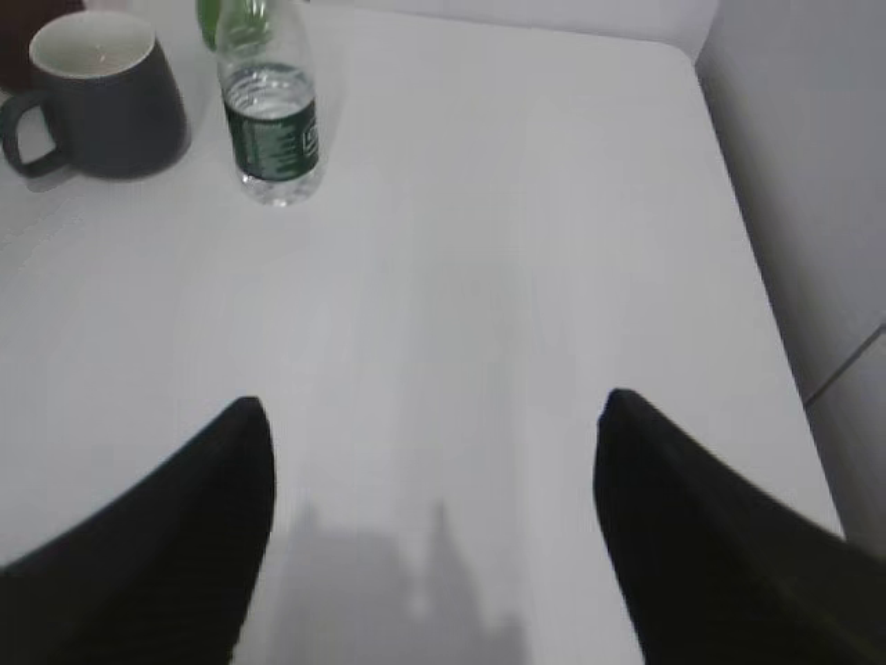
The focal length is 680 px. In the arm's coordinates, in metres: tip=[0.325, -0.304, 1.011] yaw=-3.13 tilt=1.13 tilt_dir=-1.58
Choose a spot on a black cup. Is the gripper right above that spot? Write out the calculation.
Black cup: at (105, 93)
Where the gripper would land: below the picture
Offset right in the picture ≈ -0.190 m
Offset up in the picture ≈ 0.314 m
Picture right, in the arm's axes = (cos(yaw), sin(yaw)) = (cos(-3.13), sin(-3.13)) = (-1.000, -0.012)
Picture up, in the arm's axes = (-sin(yaw), cos(yaw)) = (0.012, -1.000)
Move = offset right · picture right + offset up · picture up = -0.190 · (-1.000, -0.012) + 0.314 · (0.012, -1.000) = (0.194, -0.312) m
Target = tip + move = (0.325, -0.304) + (0.194, -0.312) = (0.519, -0.616) m
Length of the move = √(0.194² + (-0.312)²) = 0.367 m
Lined up (within 0.02 m)? 0.367 ≥ 0.02, so no
